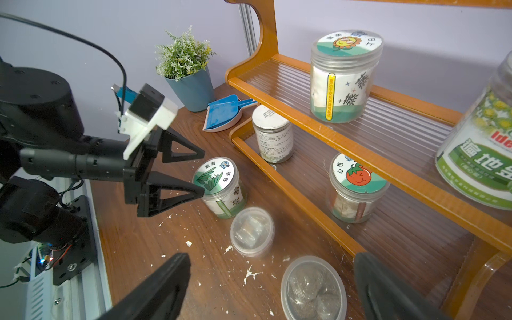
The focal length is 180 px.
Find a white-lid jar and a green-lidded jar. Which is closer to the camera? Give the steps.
White-lid jar: pixel (347, 51), depth ≈ 21.0 cm
Green-lidded jar: pixel (217, 176), depth ≈ 33.2 cm
Depths: 21.0 < 33.2
Closer to the camera: white-lid jar
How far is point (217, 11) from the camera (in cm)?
63.8
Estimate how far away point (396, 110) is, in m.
0.257
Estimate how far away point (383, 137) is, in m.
0.235
